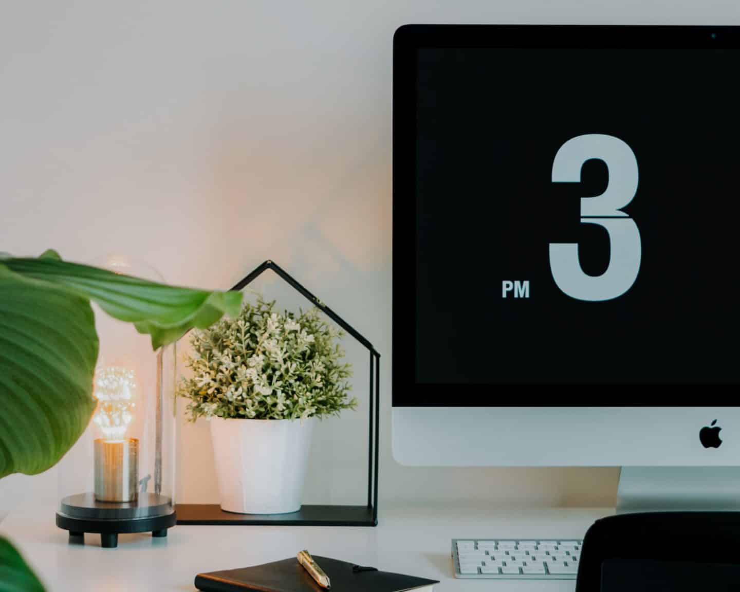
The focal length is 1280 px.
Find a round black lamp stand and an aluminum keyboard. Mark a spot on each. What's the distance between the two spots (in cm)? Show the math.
Round black lamp stand: at (114, 517), depth ≈ 120.7 cm
Aluminum keyboard: at (516, 558), depth ≈ 113.9 cm
Difference across the image ≈ 37.1 cm
Depth difference = 120.7 - 113.9 = 6.8 cm
Distance = sqrt(difference across the image^2 + depth difference^2) = sqrt(37.1^2 + 6.8^2) = 37.7 cm
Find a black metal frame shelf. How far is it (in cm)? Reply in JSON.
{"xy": [307, 511], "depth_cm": 135.9}
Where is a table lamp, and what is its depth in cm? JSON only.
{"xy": [125, 436], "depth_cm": 127.0}
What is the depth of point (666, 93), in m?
1.27
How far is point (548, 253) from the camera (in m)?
1.25
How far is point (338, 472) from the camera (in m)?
1.46
